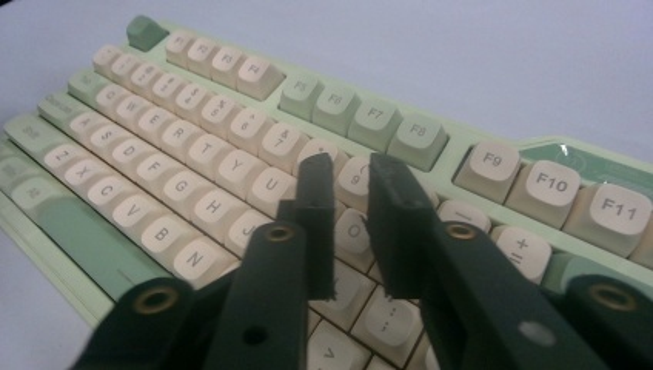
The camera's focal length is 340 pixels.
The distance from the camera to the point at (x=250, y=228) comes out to 4.8 in.
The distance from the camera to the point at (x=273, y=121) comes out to 5.7 in.
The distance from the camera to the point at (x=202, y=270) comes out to 4.5 in.
